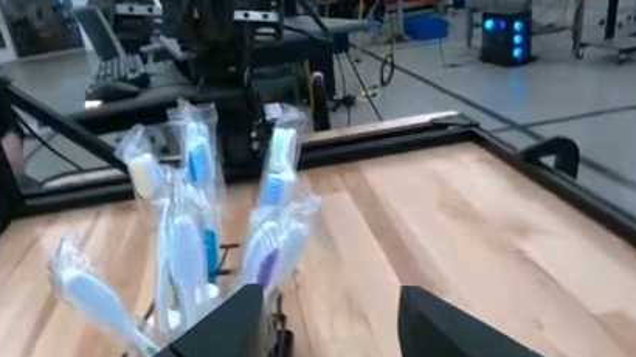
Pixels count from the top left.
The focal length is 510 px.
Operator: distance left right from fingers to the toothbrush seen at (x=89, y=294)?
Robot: Left 9.4 centimetres
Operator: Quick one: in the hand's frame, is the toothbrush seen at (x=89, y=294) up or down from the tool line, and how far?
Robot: Down 4.9 centimetres
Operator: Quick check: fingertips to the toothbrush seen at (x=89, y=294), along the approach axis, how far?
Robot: 9.3 centimetres
